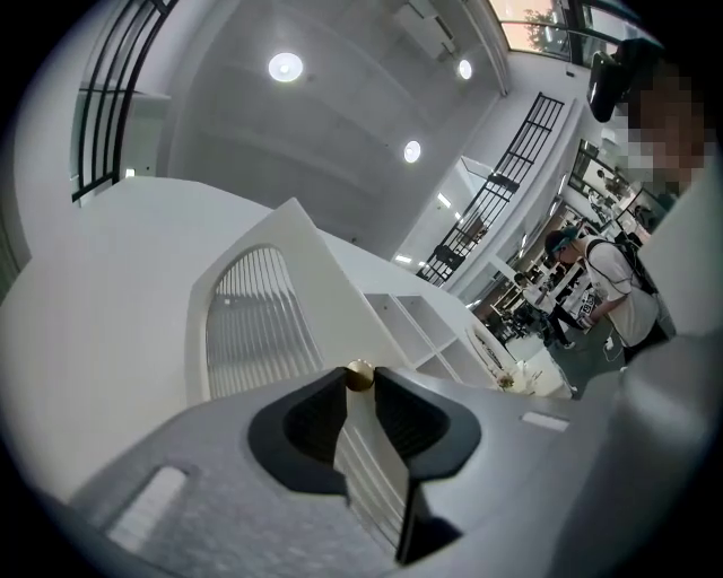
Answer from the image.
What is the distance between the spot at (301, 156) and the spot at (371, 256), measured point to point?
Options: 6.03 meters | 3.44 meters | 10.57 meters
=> 3.44 meters
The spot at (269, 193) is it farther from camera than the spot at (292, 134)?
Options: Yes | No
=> Yes
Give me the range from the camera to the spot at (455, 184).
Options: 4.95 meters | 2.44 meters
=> 4.95 meters
